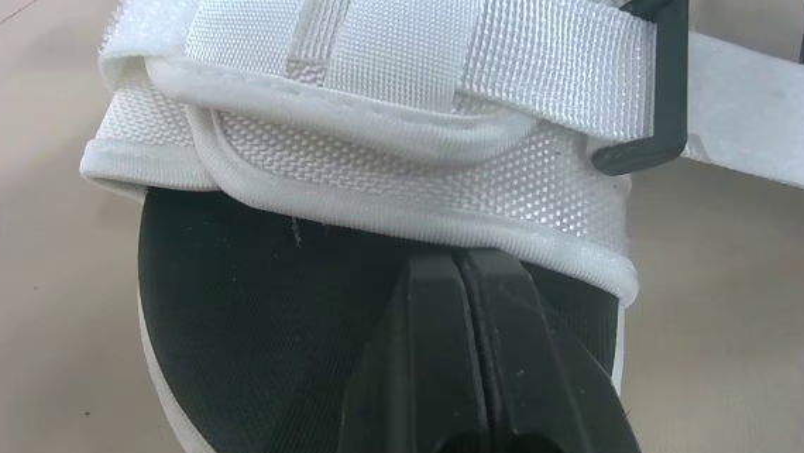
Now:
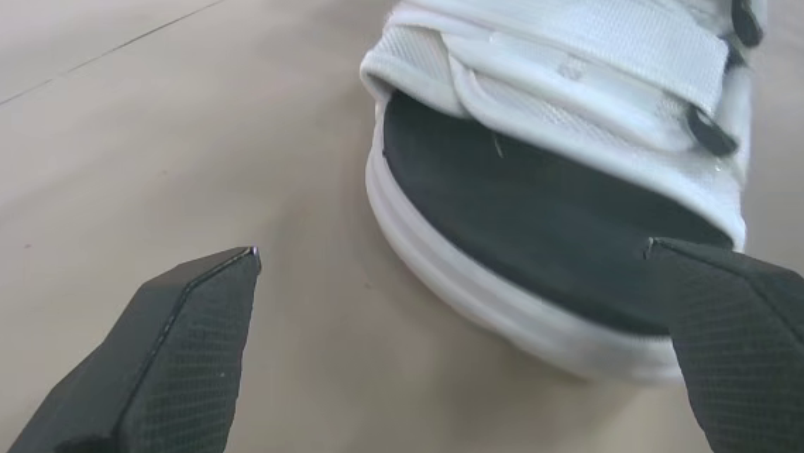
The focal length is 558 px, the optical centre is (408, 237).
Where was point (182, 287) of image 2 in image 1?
on the gripper
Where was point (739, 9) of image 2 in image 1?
moved
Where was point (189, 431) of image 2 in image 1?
on the gripper
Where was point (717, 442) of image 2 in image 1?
on the gripper
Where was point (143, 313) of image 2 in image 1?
on the gripper
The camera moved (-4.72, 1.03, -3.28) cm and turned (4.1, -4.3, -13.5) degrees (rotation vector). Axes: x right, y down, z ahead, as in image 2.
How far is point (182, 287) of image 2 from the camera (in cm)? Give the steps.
Match in image 1: it moves with the camera, so can't triangulate
Depth ≈ 7.4 cm
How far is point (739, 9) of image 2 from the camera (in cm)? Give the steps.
Match in image 1: it moved, so can't triangulate
Depth ≈ 13.7 cm
